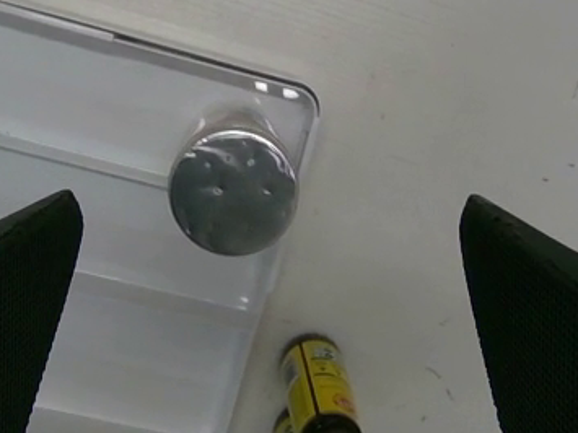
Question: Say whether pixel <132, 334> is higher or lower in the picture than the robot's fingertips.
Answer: Lower.

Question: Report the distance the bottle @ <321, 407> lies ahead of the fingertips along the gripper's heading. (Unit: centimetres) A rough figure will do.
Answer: Approximately 3 centimetres.

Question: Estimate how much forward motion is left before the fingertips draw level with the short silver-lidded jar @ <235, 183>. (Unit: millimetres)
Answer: Approximately 79 millimetres.

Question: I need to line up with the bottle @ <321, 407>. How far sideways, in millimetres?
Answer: Right by 21 millimetres.

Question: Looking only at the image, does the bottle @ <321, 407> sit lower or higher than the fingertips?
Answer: Lower.

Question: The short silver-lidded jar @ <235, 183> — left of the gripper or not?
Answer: Yes.

